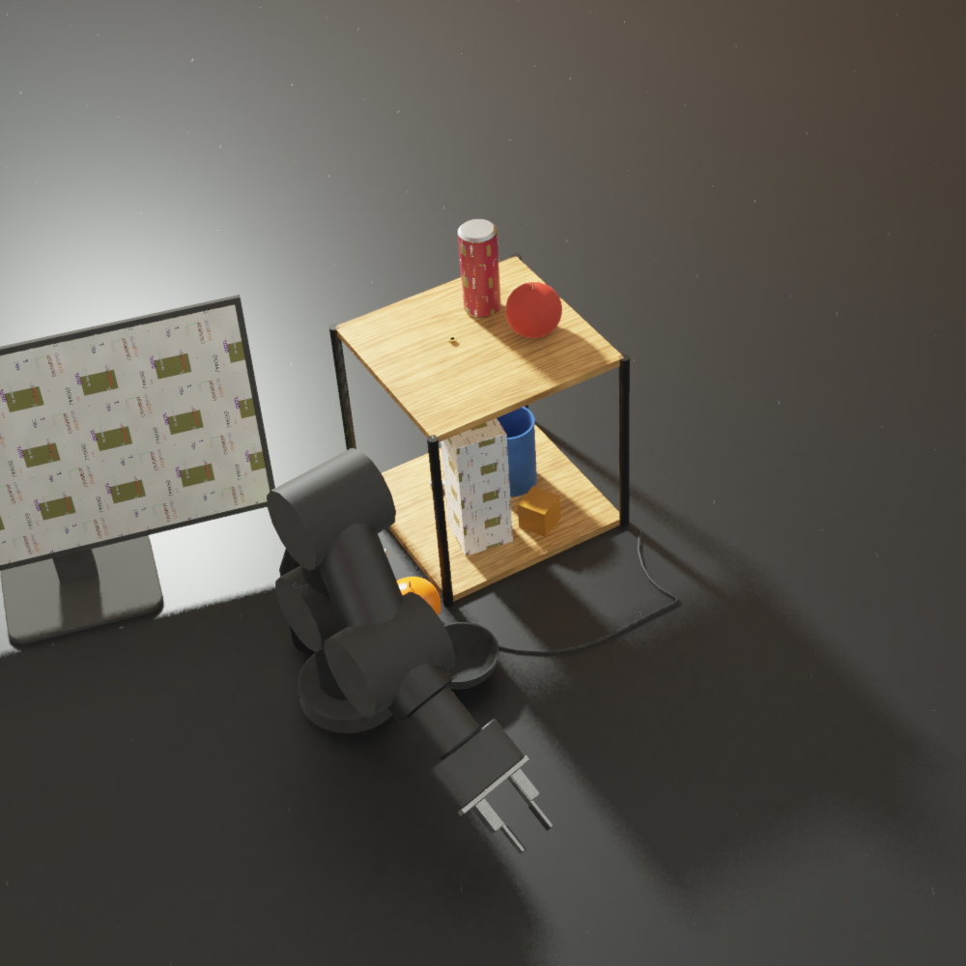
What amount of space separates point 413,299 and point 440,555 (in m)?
0.370

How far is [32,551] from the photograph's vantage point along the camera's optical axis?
2453 mm

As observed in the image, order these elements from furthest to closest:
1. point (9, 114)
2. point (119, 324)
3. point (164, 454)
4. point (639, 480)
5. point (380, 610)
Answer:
point (9, 114)
point (639, 480)
point (164, 454)
point (119, 324)
point (380, 610)

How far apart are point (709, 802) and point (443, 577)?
1.604 ft

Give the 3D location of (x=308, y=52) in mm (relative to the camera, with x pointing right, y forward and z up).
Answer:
(-363, 3645, 896)

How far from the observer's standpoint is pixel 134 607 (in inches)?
97.73

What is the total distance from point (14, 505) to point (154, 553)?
0.827 ft

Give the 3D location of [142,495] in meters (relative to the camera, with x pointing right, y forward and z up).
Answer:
(-0.475, 2.444, -0.017)

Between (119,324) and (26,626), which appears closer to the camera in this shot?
(119,324)

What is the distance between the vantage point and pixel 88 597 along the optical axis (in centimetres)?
250.1

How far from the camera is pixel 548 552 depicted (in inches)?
99.07

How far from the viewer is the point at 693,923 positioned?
2066 mm

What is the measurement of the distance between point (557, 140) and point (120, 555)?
1.282 metres

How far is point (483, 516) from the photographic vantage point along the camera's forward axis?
8.136ft

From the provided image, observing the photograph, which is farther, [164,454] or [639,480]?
[639,480]

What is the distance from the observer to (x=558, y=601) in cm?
246.0

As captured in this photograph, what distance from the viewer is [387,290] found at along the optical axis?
9.909 feet

